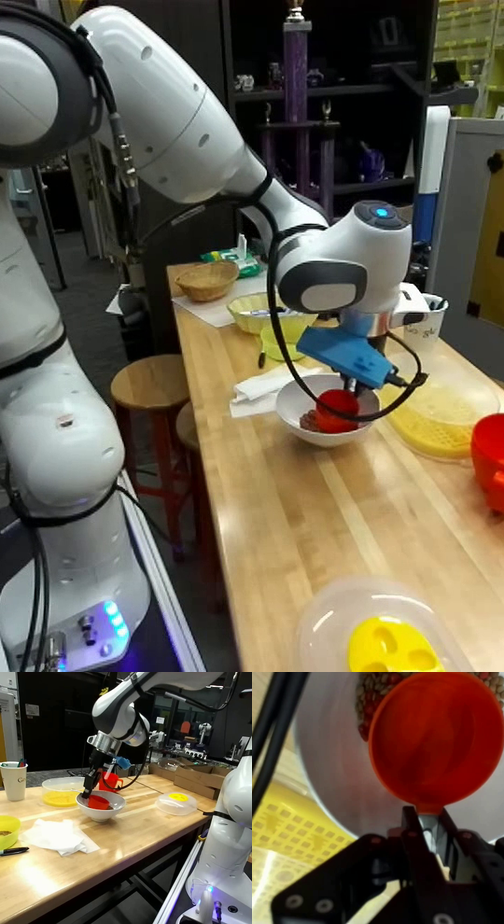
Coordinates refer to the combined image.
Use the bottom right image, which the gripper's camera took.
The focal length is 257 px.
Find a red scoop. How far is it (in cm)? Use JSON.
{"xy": [436, 742], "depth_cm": 18.4}
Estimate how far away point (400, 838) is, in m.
0.131
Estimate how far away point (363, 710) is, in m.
0.171
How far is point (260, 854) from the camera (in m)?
0.222
